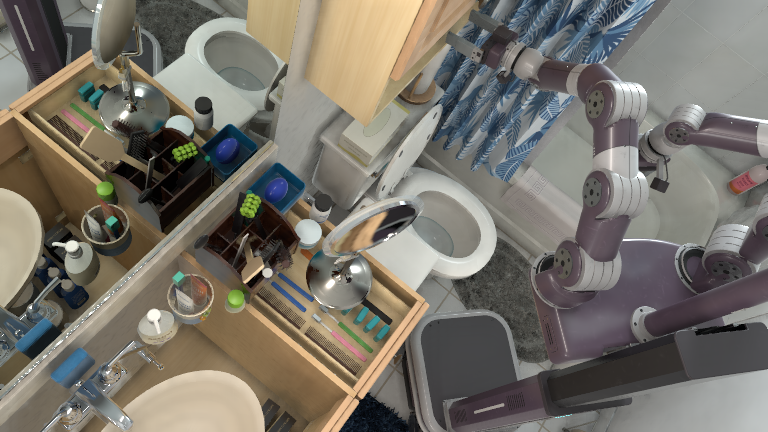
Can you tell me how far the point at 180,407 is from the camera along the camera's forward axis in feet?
4.488

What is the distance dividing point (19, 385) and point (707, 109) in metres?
2.655

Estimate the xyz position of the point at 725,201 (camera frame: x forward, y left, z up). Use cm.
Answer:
(263.1, -151.6, 6.4)

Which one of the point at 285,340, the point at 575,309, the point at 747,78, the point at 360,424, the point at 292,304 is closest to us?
the point at 575,309

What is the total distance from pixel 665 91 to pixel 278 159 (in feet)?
6.107

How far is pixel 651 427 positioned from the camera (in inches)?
82.42

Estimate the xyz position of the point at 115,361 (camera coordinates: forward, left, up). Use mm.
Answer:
(1205, 546, -296)

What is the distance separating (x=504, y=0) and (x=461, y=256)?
96.7cm

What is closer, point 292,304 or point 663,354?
point 663,354

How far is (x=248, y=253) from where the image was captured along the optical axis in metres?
1.330

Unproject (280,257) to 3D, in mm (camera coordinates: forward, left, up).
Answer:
(1278, 223, -90)

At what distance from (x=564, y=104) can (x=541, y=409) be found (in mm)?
1006

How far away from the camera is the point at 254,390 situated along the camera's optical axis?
6.683 ft

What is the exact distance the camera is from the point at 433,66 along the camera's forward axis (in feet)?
5.976

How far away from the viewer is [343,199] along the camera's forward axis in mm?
2053

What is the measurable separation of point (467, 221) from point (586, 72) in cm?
120.0

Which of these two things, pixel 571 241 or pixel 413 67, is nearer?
pixel 571 241

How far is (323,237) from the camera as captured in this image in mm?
1584

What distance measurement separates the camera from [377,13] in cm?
107.1

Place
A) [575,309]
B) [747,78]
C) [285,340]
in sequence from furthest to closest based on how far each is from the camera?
[747,78]
[285,340]
[575,309]

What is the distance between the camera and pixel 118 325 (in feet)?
4.767

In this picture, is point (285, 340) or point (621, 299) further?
point (285, 340)

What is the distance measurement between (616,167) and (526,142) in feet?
3.707
